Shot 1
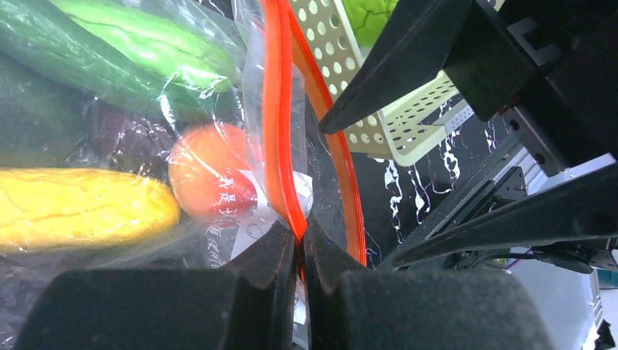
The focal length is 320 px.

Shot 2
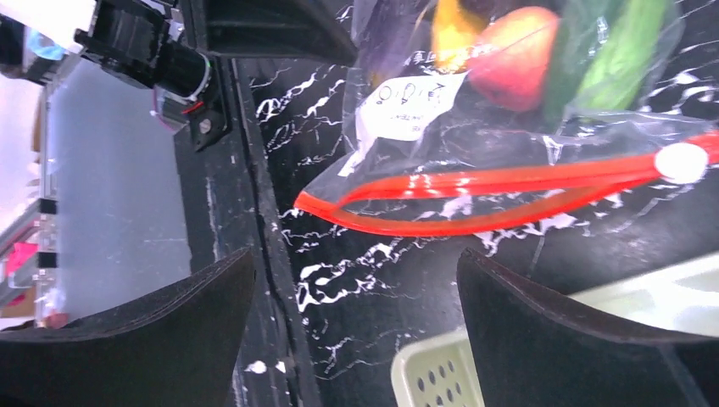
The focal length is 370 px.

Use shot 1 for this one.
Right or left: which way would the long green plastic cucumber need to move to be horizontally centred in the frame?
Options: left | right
right
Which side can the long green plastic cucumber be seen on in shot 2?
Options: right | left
right
